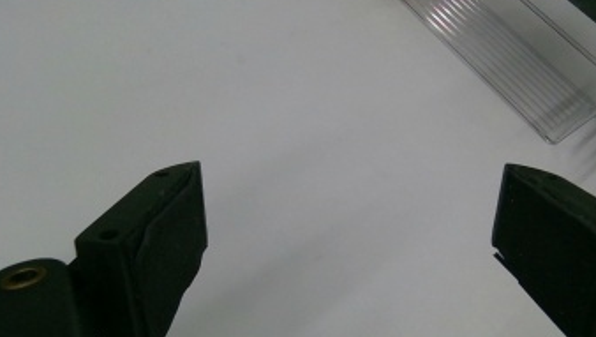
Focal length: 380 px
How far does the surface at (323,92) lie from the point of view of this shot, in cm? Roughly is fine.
30
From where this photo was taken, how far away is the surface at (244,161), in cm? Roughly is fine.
25
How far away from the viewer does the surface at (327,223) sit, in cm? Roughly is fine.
24
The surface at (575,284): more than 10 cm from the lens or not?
no
